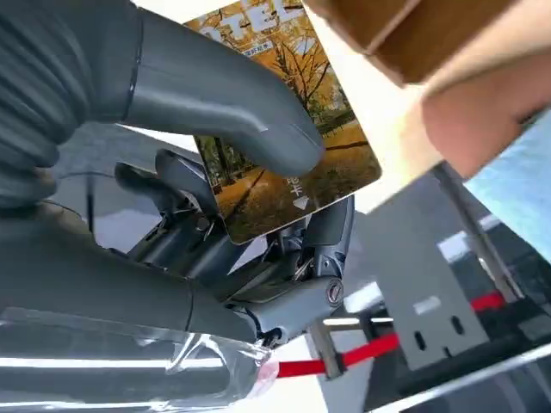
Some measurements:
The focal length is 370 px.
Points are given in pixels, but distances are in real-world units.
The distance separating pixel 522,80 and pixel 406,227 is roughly 0.72 metres.
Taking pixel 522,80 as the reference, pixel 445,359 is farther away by 0.46 metres.
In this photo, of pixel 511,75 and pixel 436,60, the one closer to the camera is pixel 436,60.
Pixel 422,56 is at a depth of 0.19 metres.
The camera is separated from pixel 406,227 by 1.06 metres.
